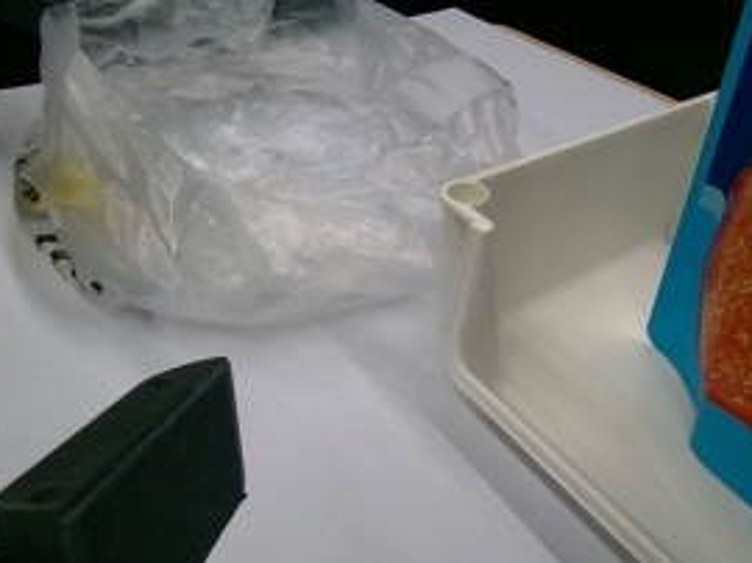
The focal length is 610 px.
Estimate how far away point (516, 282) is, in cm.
29.1
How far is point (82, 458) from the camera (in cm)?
6.5
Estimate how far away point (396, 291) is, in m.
0.275
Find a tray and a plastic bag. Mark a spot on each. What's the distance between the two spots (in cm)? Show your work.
Tray: pixel (561, 218), depth ≈ 28.7 cm
Plastic bag: pixel (257, 132), depth ≈ 42.0 cm
Gap in the image plane ≈ 20.8 cm
Depth gap = 42.0 - 28.7 = 13.3 cm
Total distance = √(gap in the image plane² + depth gap²) = √(20.8² + 13.3²) = 24.7 cm
